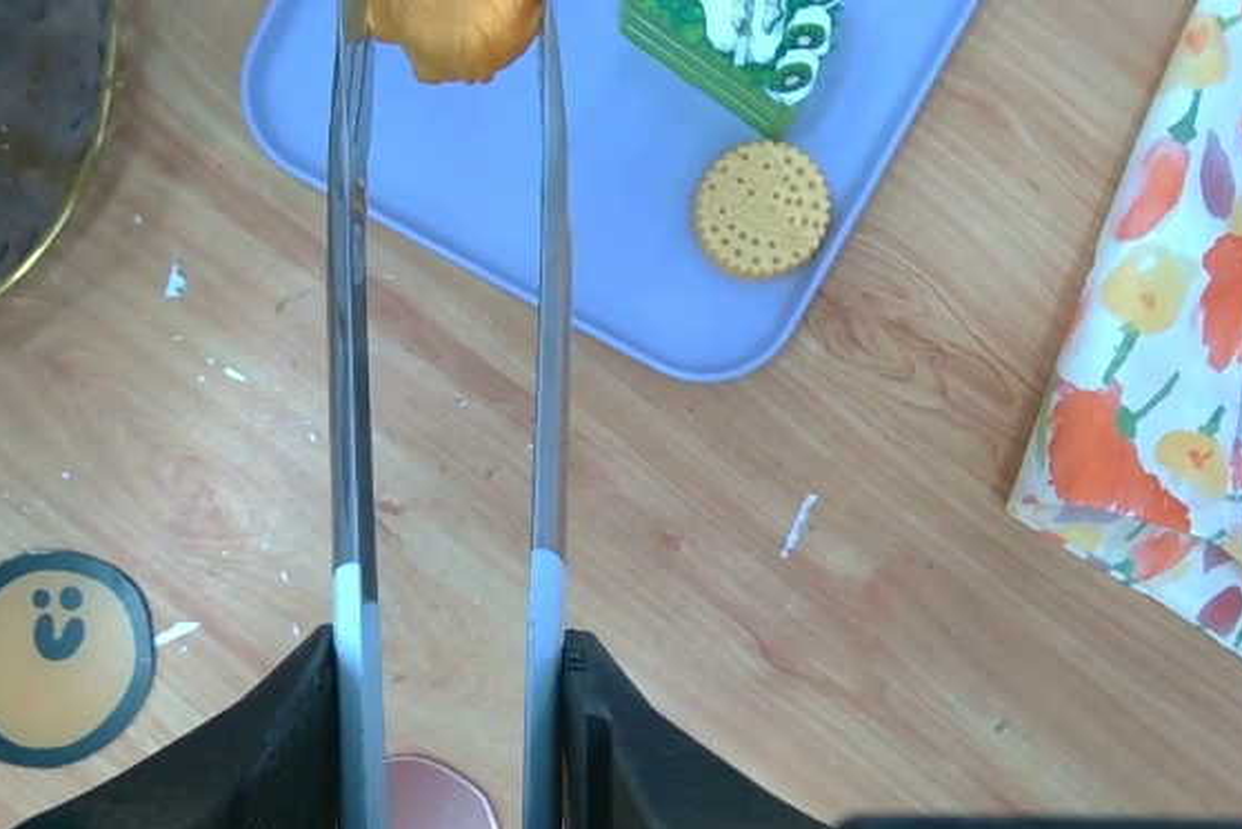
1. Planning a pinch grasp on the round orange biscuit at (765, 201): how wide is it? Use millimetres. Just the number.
47
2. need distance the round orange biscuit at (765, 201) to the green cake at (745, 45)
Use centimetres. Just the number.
5.1
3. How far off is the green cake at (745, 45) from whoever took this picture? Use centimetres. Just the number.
31.0
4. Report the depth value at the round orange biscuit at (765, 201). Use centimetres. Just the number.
33.5
